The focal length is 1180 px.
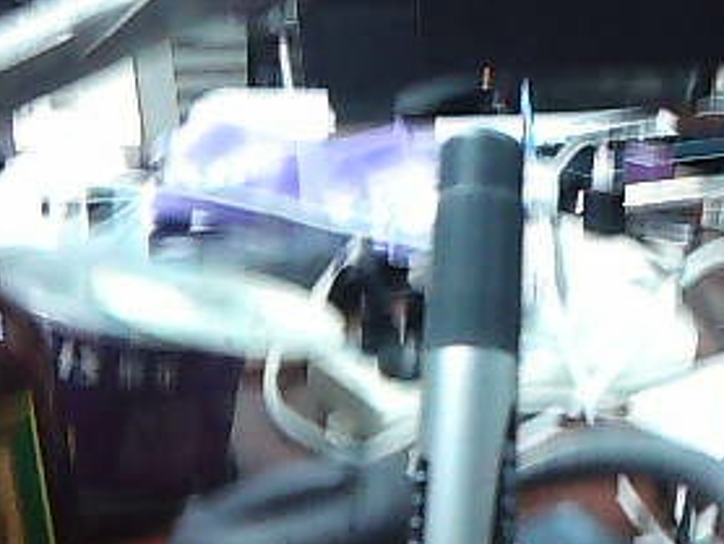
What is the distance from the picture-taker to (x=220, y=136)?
3.239 ft

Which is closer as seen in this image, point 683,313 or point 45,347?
point 45,347

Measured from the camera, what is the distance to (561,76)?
0.913m

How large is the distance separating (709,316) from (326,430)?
0.240m

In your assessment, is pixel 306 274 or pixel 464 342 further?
pixel 306 274

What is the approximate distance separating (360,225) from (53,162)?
0.204 metres

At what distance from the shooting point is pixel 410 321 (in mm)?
636

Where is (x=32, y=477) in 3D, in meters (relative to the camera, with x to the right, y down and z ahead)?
(-0.117, 0.074, 0.454)

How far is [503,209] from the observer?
110 millimetres

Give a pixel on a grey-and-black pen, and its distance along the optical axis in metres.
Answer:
(462, 503), 0.099 metres

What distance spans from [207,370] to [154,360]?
0.084 feet

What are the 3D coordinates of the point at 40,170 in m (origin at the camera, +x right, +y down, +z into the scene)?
(-0.199, -0.064, 0.790)

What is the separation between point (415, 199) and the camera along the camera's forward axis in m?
0.852

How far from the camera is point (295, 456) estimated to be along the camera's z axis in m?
0.622

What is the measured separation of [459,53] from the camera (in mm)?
910

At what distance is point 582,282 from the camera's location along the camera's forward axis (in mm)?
698

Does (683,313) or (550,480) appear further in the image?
(683,313)

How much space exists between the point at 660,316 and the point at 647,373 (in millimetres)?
48
